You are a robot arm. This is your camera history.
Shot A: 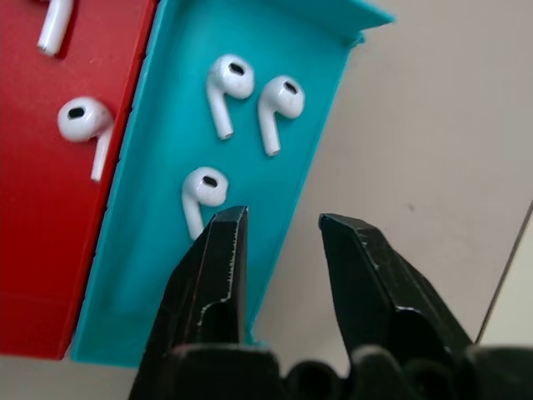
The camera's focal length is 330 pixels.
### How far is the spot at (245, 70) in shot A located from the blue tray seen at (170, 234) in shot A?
About 6.9 centimetres.

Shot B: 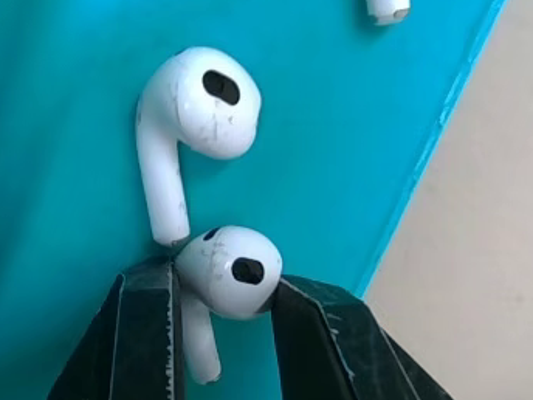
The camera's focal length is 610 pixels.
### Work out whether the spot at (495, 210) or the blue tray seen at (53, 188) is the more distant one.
The spot at (495, 210).

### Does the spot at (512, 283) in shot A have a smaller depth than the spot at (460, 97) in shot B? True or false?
False.

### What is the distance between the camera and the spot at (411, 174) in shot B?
About 11.7 centimetres.

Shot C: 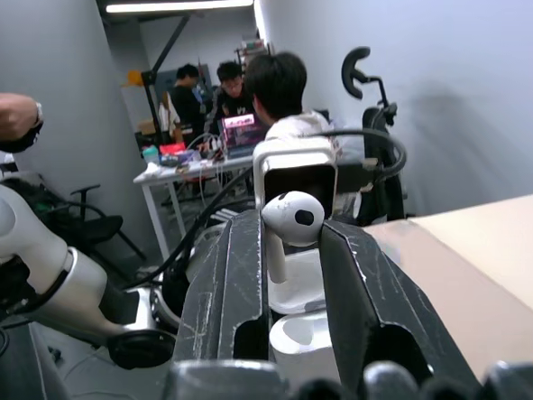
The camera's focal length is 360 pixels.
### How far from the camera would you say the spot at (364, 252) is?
About 7.5 centimetres.

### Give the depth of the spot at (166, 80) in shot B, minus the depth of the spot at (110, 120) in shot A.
-3.0 centimetres.

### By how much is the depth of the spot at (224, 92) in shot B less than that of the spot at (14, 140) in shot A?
2.8 centimetres.

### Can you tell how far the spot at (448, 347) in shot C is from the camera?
About 6.0 centimetres.

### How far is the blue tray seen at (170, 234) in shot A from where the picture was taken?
About 13.0 centimetres.

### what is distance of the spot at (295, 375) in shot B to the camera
About 8.1 centimetres.

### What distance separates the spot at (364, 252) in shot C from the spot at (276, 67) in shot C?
About 108.0 centimetres.

